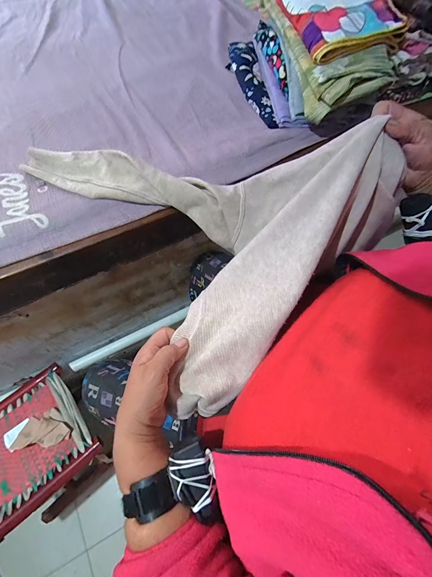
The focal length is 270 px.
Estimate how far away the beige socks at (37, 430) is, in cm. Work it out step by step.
Opposite edges: (4, 445), (66, 422)
True span ≈ 15.9 cm
Apparent span = √((66 − 4)² + (445 − 422)²) = 66 px
Distance from the camera = focal length × true span / apparent span = 270 × 15.9 / 66 = 65.0 cm
